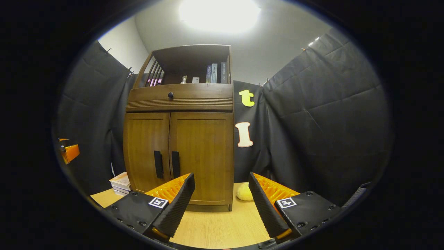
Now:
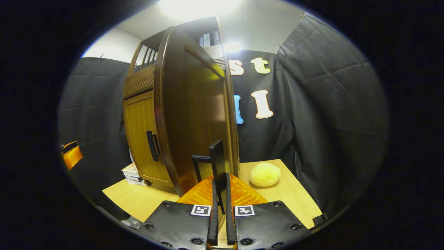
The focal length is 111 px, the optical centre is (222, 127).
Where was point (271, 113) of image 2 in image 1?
[251, 143]
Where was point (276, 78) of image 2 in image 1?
[259, 111]
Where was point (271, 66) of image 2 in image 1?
[255, 99]
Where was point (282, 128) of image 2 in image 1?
[259, 156]
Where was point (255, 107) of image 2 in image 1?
[238, 137]
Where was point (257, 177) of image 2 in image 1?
[244, 193]
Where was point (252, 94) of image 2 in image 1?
[236, 125]
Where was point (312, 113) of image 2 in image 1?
[287, 144]
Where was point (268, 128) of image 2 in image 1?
[247, 156]
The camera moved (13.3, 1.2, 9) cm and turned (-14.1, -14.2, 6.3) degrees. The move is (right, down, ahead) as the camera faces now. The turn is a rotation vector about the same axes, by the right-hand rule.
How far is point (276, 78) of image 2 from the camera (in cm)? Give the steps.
In image 1: (259, 111)
Lens distortion: too large to triangulate
Depth by eye ≈ 110.6 cm
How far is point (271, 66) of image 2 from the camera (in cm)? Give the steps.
In image 1: (255, 99)
Lens distortion: too large to triangulate
Depth by eye ≈ 111.8 cm
